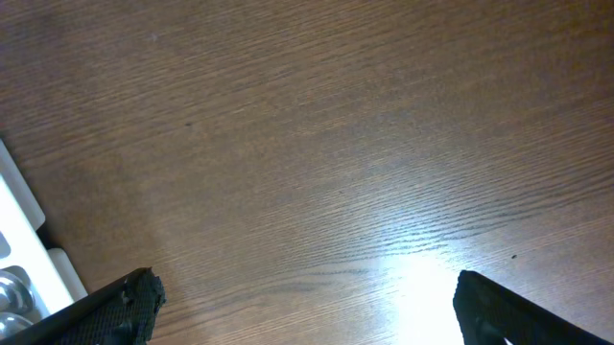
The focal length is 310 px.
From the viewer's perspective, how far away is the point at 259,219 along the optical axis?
0.867 ft

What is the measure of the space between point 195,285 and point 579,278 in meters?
0.366

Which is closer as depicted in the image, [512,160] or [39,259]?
[39,259]

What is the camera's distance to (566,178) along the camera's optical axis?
277 millimetres

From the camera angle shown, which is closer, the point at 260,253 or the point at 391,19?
the point at 391,19

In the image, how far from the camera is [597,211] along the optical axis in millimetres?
286

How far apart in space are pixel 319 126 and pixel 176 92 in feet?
0.374

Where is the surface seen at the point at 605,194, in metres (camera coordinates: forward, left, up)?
(0.283, -0.276, -0.021)

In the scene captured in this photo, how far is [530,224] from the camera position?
284 mm

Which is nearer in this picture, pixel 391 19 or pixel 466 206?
pixel 391 19

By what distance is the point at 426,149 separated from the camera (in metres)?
0.261

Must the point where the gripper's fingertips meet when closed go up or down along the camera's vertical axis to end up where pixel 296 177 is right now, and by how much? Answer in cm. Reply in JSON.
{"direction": "up", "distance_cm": 2.9}

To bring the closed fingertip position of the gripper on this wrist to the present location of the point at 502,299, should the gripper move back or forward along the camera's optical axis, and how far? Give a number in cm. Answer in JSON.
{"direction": "back", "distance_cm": 2.1}

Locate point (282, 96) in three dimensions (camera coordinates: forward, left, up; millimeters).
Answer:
(244, 17, 59)

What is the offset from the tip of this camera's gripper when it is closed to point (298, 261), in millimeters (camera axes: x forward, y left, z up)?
(180, 5, -45)

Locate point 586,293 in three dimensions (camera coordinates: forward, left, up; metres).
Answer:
(0.305, -0.279, -0.121)

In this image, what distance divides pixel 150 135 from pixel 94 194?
0.068 metres

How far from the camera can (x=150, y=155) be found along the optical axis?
24.6cm

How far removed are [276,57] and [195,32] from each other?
0.062 m

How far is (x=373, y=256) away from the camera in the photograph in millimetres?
279

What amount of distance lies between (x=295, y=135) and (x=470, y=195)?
0.164 metres

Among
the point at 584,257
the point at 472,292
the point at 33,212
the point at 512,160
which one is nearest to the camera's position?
the point at 472,292

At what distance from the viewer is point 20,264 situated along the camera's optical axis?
223 mm

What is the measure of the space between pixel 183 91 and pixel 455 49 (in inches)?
8.48

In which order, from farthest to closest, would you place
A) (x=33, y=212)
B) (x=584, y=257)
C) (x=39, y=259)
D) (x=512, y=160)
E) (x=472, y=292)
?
(x=584, y=257)
(x=512, y=160)
(x=33, y=212)
(x=39, y=259)
(x=472, y=292)

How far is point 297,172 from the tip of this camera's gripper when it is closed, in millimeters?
167

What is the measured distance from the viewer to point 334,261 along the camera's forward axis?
0.277 m
